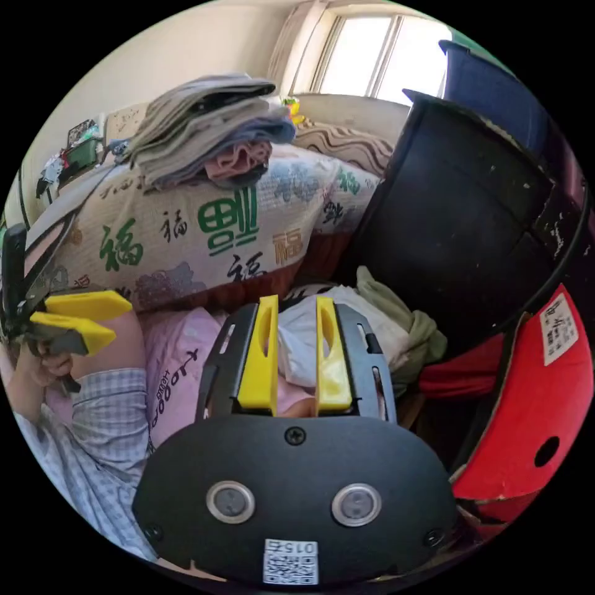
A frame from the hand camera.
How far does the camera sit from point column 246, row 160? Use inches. Its depth is about 13.6 inches.
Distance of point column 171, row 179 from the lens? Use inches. It's 11.9 inches away.
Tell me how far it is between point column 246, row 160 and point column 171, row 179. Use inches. My estimate is 7.5 inches.
